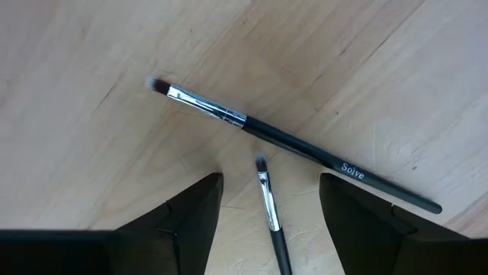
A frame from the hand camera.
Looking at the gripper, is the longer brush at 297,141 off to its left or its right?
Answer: right
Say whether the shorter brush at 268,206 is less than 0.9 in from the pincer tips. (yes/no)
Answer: yes
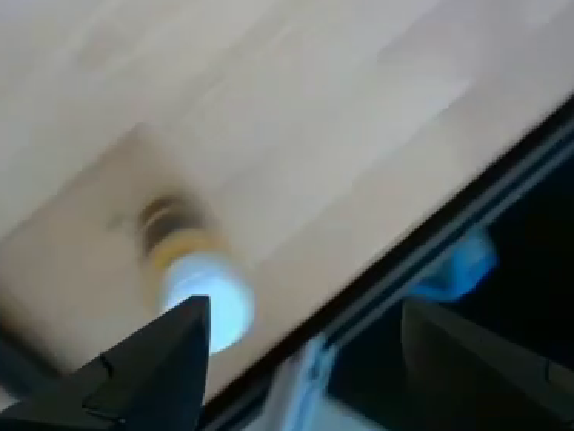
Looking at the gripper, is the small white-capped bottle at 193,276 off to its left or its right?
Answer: left
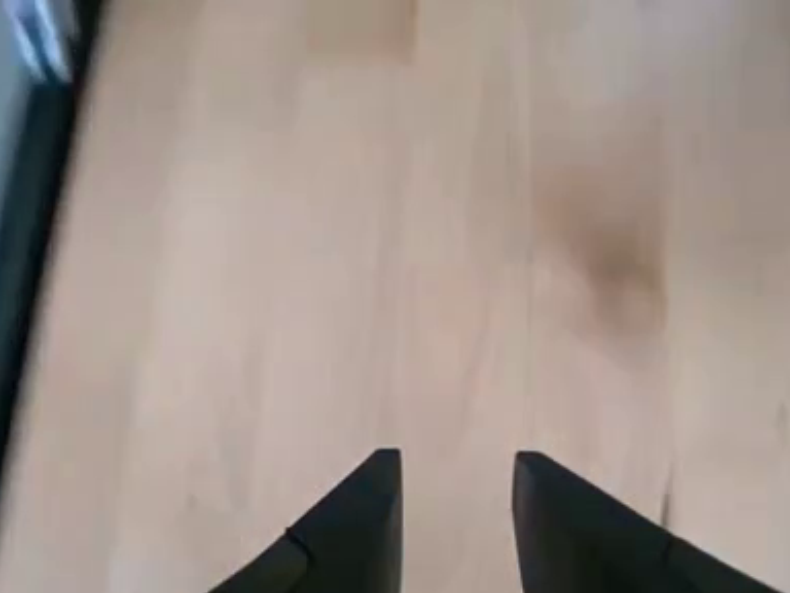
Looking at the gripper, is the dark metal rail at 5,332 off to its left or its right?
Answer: left
